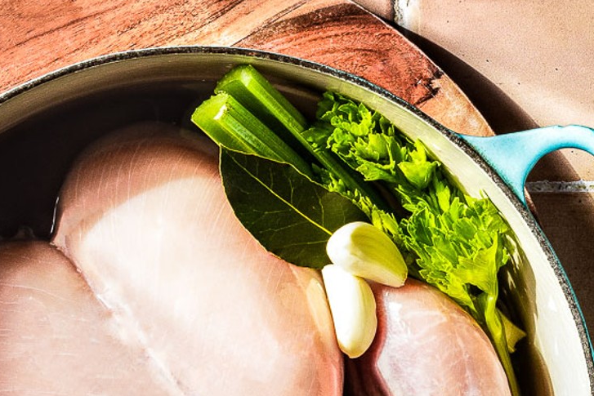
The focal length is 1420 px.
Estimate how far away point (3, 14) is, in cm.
58.6
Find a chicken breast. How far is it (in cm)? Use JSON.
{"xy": [154, 364], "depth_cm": 57.7}
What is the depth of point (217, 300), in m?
0.569
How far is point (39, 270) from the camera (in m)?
0.586
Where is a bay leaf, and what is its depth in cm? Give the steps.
Location: (285, 207)
Opposite edges: (221, 165), (328, 237)
Size in pixels = √((328 − 221)² + (237 − 165)²) = 129 px
True size ≈ 5.2 cm
Depth = focal length × true size / size in pixels = 1420 × 5.2 / 129 = 57.2 cm
